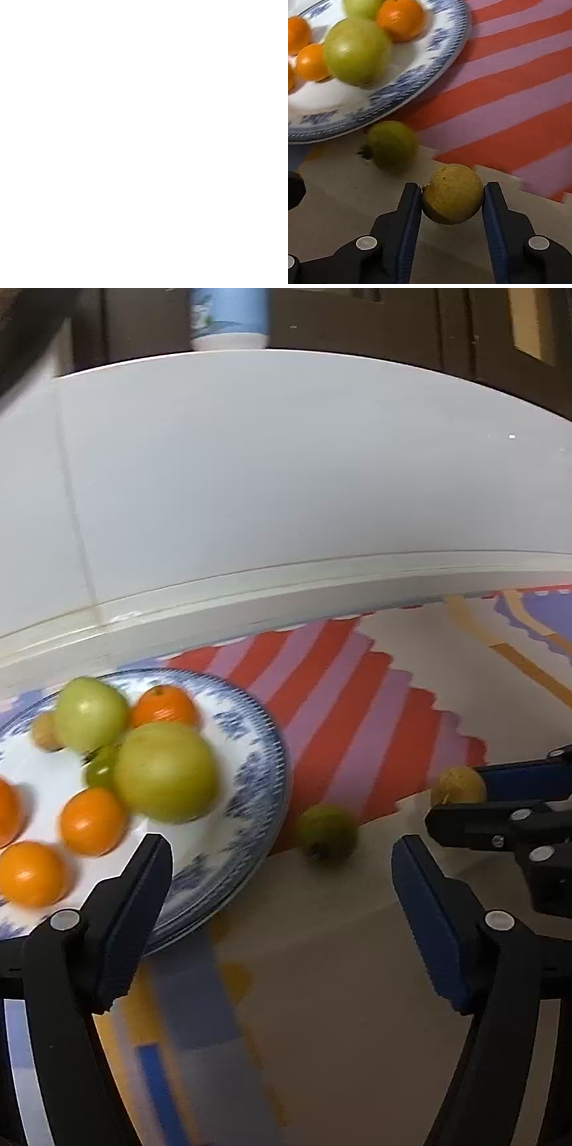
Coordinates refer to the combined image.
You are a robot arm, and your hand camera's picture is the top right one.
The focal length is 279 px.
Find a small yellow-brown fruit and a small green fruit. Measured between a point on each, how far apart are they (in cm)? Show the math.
Small yellow-brown fruit: at (453, 193), depth ~ 10.7 cm
Small green fruit: at (392, 145), depth ~ 14.0 cm
Difference in the image plane ~ 3.5 cm
Depth difference = 14.0 - 10.7 = 3.3 cm
Distance = sqrt(difference in the image plane**2 + depth difference**2) = sqrt(3.5**2 + 3.3**2) = 4.8 cm
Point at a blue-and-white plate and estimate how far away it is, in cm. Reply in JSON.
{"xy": [443, 18], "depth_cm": 22.4}
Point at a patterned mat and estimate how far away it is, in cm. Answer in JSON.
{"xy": [538, 76], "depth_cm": 18.3}
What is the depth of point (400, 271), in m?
0.070
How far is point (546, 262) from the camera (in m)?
0.067
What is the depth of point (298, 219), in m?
0.142
